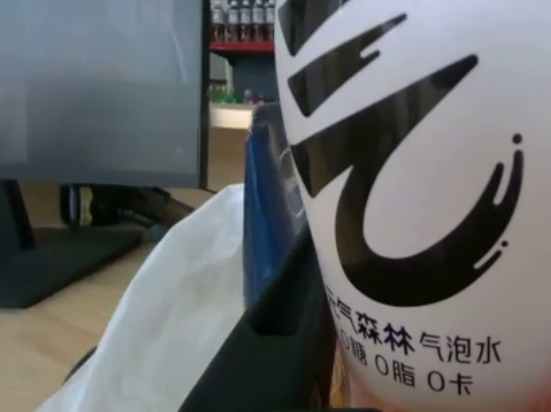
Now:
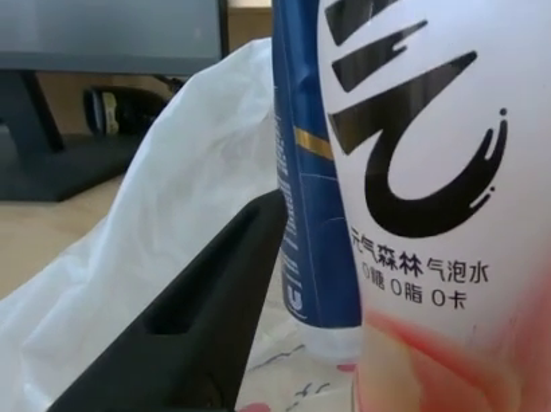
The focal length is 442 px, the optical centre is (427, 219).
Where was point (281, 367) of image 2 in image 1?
out of view
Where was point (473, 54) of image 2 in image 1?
moved
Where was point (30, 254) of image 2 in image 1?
out of view
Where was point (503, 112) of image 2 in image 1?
moved
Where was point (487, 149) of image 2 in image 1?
moved
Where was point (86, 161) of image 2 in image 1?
[57, 261]
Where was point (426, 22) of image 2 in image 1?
moved
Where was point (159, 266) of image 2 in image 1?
[127, 410]
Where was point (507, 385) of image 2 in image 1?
out of view
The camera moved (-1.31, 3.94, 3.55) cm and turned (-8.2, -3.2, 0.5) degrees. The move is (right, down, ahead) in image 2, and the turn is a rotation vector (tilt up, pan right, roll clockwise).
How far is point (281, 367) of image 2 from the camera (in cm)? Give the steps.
Match in image 1: out of view, so can't triangulate
Estimated depth ≈ 20.5 cm
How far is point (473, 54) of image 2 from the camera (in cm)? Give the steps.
Match in image 1: it moved, so can't triangulate
Estimated depth ≈ 6.7 cm
